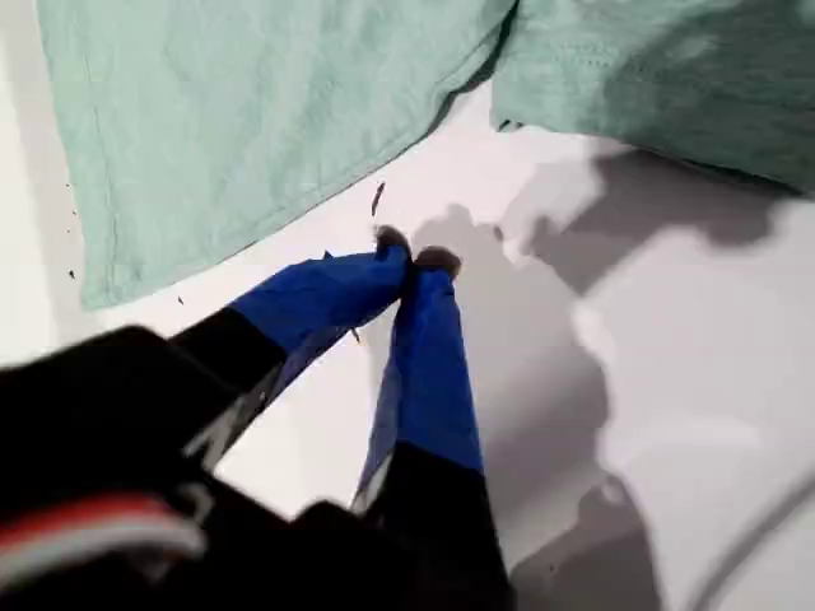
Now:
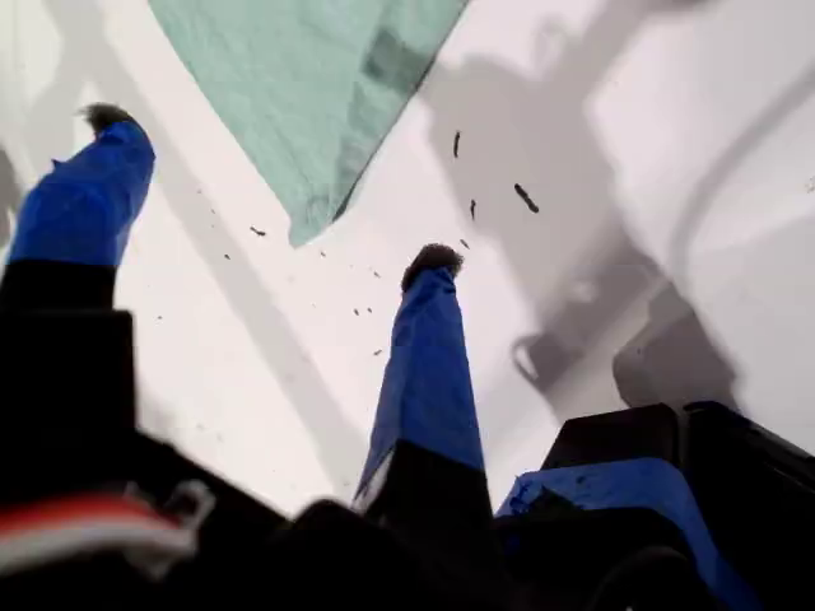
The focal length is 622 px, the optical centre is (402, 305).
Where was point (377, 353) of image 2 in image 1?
hidden
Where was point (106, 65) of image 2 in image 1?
out of view
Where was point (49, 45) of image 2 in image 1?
out of view
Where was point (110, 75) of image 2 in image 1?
out of view
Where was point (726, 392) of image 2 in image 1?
out of view
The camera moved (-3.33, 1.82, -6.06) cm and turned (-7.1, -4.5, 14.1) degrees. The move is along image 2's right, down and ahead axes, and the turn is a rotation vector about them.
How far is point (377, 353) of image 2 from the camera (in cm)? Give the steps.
Match in image 1: hidden, so can't triangulate
Depth by eye ≈ 31.3 cm
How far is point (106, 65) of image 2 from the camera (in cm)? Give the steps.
Match in image 1: out of view, so can't triangulate
Depth by eye ≈ 34.7 cm
